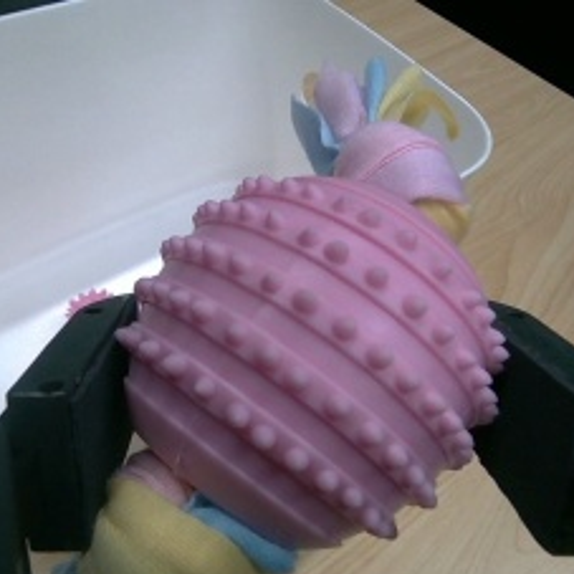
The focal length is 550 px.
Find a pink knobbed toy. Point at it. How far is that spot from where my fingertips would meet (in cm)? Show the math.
Where the fingertips would meet: pixel (290, 340), depth ~ 11.4 cm
Pink knobbed toy: pixel (312, 342), depth ~ 6.9 cm
Ahead = object depth - fingertip depth = 6.9 - 11.4 = -4.5 cm
Right of the fingertips ~ -0.1 cm
Down from the fingertips ~ -0.3 cm
Total distance = sqrt(ahead**2 + right**2 + down**2) = sqrt((-4.5)**2 + (-0.1)**2 + (-0.3)**2) = 4.5 cm
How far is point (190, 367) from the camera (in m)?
0.071
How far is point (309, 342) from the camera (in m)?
0.069
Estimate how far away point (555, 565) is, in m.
0.279
